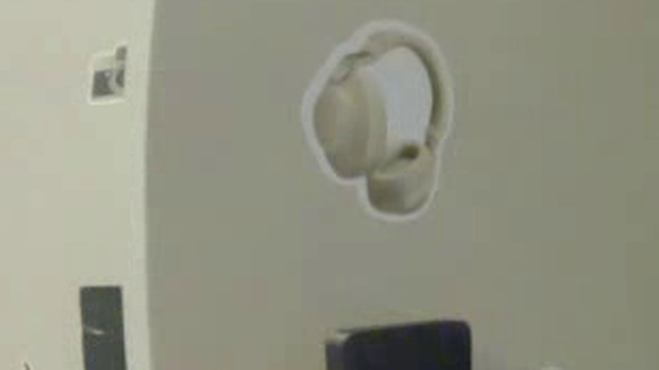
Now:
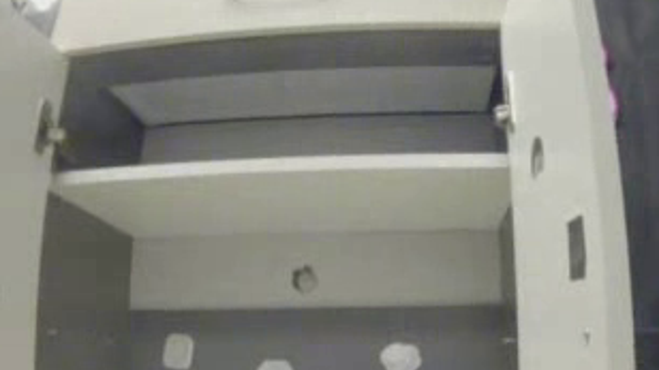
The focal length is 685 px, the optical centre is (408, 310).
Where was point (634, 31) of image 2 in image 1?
out of view
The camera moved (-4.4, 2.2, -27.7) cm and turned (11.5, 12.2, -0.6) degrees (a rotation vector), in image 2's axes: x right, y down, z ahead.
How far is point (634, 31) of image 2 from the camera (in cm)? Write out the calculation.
In image 1: out of view, so can't triangulate
Estimated depth ~ 105.5 cm
